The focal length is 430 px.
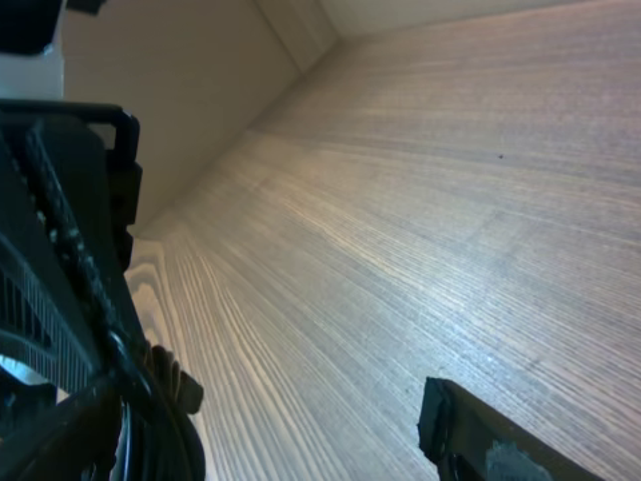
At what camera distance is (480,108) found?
0.471 meters

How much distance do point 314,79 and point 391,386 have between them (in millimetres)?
666

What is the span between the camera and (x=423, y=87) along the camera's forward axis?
0.567 metres

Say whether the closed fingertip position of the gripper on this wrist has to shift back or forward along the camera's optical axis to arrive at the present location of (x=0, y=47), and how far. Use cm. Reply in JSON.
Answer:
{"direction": "forward", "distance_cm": 2.6}

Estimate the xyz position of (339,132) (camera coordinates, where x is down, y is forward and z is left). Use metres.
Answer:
(-0.152, 0.617, -0.026)

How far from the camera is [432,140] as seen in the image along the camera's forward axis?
0.480 meters

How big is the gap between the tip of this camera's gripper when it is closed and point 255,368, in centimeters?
31.9

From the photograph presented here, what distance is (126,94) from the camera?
745 millimetres

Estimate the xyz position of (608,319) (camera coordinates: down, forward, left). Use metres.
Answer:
(0.046, 0.266, -0.165)

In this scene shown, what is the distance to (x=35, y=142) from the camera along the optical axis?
11.6cm

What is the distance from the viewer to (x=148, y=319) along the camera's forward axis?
575 millimetres

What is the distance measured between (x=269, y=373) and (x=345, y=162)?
0.942ft

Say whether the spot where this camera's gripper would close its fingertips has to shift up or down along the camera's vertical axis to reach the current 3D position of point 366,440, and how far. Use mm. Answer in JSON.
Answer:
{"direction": "down", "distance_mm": 99}

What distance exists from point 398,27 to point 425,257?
0.534m

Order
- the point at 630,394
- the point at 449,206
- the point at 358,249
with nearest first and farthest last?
1. the point at 630,394
2. the point at 449,206
3. the point at 358,249

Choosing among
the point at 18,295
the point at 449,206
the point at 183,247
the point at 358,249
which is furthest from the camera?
the point at 183,247

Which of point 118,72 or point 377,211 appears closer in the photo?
point 377,211

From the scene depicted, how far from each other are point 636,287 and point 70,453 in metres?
0.302

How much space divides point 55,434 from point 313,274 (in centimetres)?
37.9

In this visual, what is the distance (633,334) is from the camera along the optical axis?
254mm

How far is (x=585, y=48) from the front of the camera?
0.440 metres

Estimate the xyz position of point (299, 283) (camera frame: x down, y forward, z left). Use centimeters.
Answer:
(4.4, 44.4, 2.2)

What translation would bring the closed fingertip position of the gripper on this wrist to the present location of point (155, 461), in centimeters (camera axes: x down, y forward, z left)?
(1.3, -0.5, 2.6)

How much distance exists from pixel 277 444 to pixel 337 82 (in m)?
0.605

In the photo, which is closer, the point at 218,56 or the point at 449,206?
the point at 449,206

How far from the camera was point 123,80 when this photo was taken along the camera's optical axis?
737 millimetres

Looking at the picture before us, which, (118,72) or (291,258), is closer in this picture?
(291,258)
